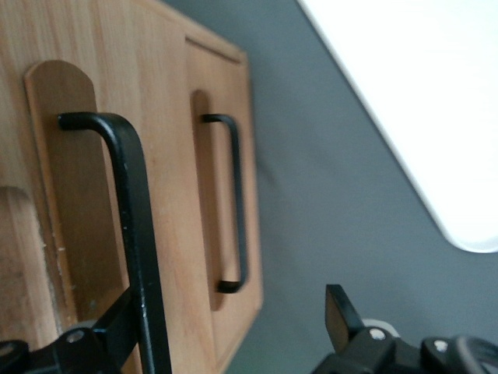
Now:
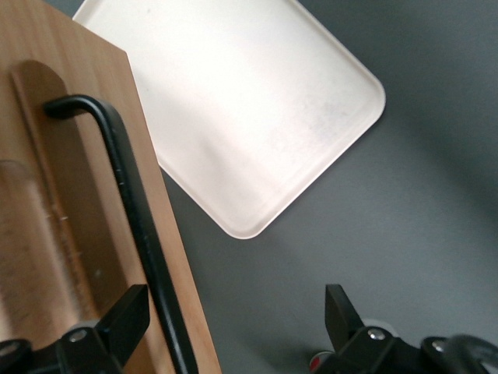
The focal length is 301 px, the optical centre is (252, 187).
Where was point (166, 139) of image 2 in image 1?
[424, 104]
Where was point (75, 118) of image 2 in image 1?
moved
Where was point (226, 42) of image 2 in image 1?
out of view
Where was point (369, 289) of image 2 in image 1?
out of view
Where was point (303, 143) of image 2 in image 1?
out of view
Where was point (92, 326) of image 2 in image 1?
on the gripper
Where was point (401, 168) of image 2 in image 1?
out of view
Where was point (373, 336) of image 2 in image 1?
on the gripper
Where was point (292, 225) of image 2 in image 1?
out of view
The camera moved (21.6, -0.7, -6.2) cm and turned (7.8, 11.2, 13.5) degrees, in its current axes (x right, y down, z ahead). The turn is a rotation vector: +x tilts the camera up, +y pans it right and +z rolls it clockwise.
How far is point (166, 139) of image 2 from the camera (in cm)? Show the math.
Same point in image 1: (424, 104)
Lens distortion: small
With the camera's turn undone = (424, 104) rotated by (-7.8, -11.2, -13.5) degrees = (333, 124)
Parallax in x = 333 - 166 = 167 px
Pixels from centre = 333 - 252 = 81 px
Depth = (focal length * move right - pixels from centre * move ahead) / parallax = (301 * 21.6 - 81 * (-6.2)) / 167 = (6501.6 - (-502.2)) / 167 = 7003.8 / 167 = 41.9 cm
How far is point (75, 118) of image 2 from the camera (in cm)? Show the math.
Same point in image 1: it moved, so can't triangulate
Depth ≈ 16.6 cm
